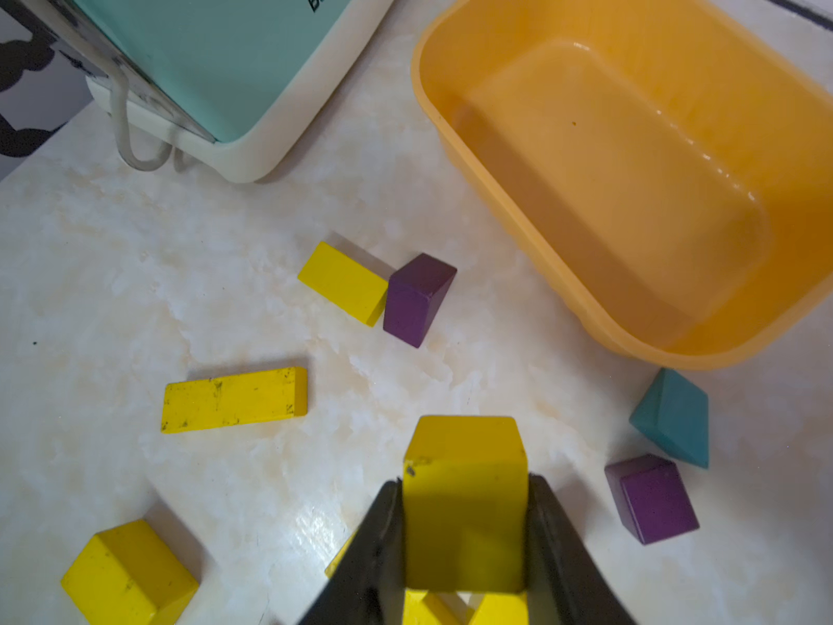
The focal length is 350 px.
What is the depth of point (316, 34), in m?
0.253
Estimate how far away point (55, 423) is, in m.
0.247
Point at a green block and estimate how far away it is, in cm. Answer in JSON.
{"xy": [671, 413], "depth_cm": 18.4}
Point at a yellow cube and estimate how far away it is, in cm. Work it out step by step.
Pixel: (466, 459)
Edges: (403, 503), (526, 505)
Apparent size = √((526 − 403)² + (505 − 503)²) = 123 px
Physical size ≈ 3.0 cm
Depth = focal length × physical size ÷ apparent size = 350 × 3.0 ÷ 123 = 8.5 cm
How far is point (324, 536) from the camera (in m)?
0.212
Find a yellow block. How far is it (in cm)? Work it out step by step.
Pixel: (268, 396)
Edges: (163, 410), (306, 390)
Apparent size = √((306 − 163)² + (410 − 390)²) = 144 px
Physical size ≈ 9.3 cm
Depth = focal length × physical size ÷ apparent size = 350 × 9.3 ÷ 144 = 22.6 cm
